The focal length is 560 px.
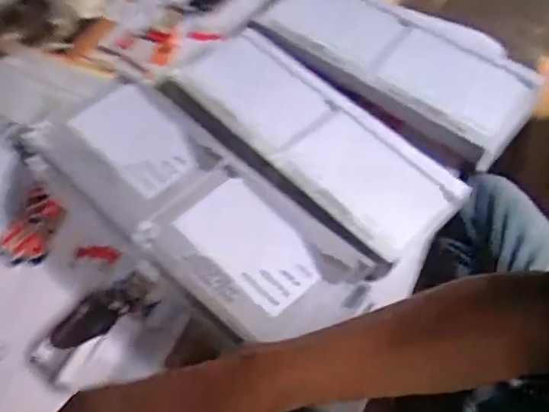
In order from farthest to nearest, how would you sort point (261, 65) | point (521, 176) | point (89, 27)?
point (521, 176) > point (89, 27) > point (261, 65)

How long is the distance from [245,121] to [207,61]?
0.110 meters

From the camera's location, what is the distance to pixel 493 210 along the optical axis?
73.0 centimetres

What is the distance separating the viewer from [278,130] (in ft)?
1.837

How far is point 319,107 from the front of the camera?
1.883 feet

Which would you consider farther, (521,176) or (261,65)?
(521,176)

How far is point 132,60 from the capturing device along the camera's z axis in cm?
67.3

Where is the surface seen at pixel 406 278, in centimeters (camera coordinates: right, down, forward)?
(11.5, 6.3, 48.7)

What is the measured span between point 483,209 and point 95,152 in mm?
502

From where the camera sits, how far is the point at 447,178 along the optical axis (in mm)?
541

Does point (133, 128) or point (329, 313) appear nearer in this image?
point (329, 313)

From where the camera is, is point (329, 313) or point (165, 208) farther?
point (165, 208)

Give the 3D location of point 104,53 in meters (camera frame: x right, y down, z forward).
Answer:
(-0.204, -0.184, 0.672)

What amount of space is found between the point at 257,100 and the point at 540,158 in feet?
3.730

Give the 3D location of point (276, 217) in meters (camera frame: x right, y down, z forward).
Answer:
(0.002, 0.010, 0.480)

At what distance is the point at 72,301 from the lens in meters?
0.502

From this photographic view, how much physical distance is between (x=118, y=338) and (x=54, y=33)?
38.7 centimetres

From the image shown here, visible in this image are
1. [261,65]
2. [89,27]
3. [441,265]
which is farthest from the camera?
[441,265]

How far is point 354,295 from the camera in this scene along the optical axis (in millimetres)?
450

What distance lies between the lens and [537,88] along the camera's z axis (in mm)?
615

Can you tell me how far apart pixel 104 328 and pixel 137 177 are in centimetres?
13.5

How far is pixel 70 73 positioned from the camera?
0.653 metres

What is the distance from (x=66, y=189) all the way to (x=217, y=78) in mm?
193
